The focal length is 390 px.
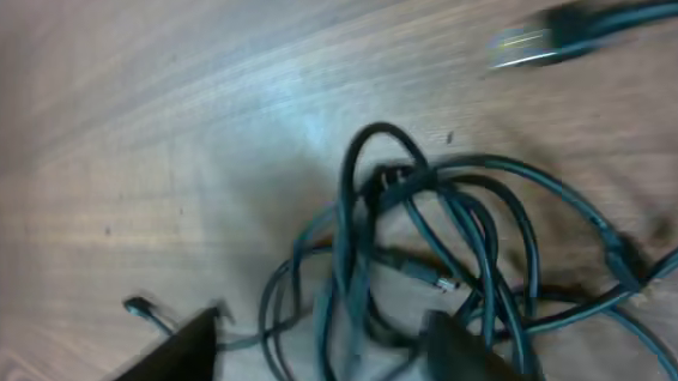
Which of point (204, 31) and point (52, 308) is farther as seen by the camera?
point (52, 308)

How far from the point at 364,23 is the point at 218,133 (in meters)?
0.150

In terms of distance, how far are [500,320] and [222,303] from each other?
0.222 m

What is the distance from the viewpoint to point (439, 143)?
0.729ft

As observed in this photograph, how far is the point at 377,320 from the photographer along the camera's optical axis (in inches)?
9.75

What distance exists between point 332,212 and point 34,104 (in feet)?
1.654

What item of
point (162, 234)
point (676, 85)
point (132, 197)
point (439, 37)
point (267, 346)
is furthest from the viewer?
point (132, 197)

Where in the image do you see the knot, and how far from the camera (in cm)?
[429,235], 22.3 cm

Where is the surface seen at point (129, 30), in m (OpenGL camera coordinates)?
(-0.212, 0.162, -0.384)

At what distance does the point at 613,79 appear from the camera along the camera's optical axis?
0.178m

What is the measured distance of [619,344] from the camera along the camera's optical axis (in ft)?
0.595

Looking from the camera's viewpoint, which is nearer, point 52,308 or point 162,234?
point 162,234

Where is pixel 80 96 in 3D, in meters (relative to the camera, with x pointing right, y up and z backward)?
(-0.304, 0.111, -0.444)

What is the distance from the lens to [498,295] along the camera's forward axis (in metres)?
0.193

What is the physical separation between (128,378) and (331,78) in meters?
0.225

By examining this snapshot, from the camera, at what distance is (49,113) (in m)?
0.492

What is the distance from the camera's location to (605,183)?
18.1cm

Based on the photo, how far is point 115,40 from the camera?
398 millimetres
